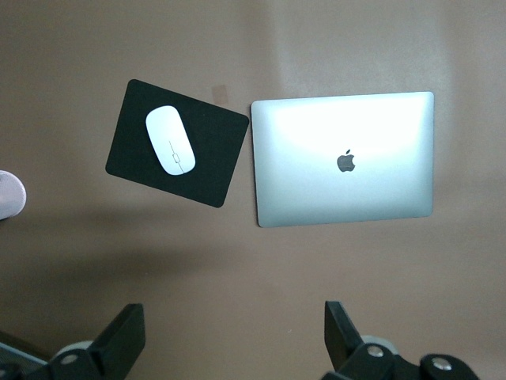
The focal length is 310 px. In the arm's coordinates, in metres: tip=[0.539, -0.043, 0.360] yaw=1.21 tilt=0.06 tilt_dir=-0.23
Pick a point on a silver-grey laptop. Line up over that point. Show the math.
Silver-grey laptop: at (340, 158)
Going straight down, the gripper lands at: (247, 197)
Gap right in the image ≈ 0.155 m
Gap up in the image ≈ 0.064 m
Image right, in the arm's axes = (cos(yaw), sin(yaw)) = (cos(1.21), sin(1.21)) = (0.353, 0.936)
Image up, in the arm's axes = (-sin(yaw), cos(yaw)) = (-0.936, 0.353)
Move = gap right × image right + gap up × image up = 0.155 × (0.353, 0.936) + 0.064 × (-0.936, 0.353) = (-0.005, 0.168) m
Target = tip + move = (0.539, -0.043) + (-0.005, 0.168) = (0.534, 0.125) m
Length of the move = √((-0.005)² + 0.168²) = 0.168 m
Lined up before moving (within 0.02 m)? 0.168 ≥ 0.02, so no
